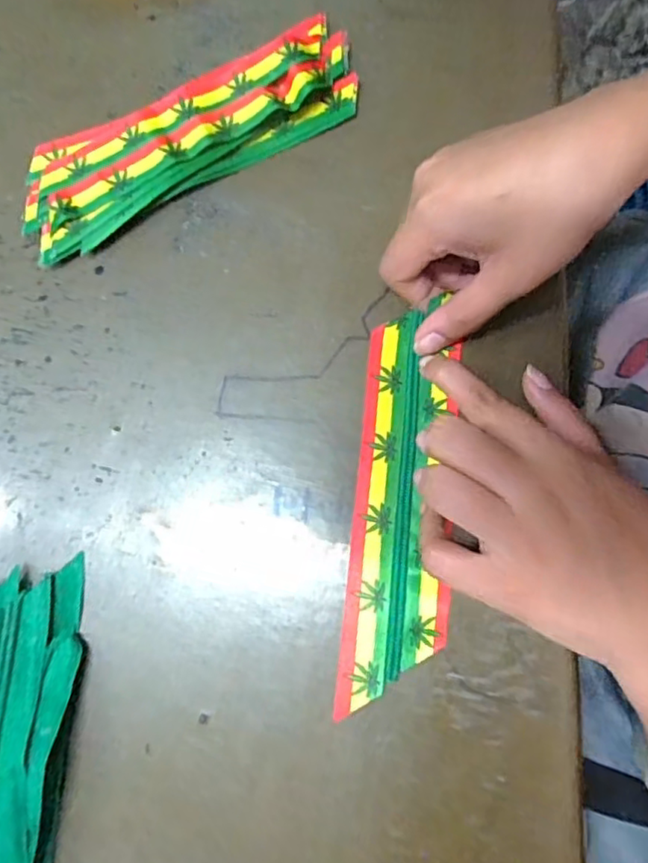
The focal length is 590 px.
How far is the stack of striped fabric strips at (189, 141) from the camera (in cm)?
32.1
